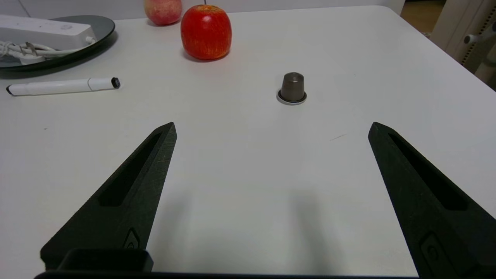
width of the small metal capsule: 3.1 cm
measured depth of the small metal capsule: 28.4 cm
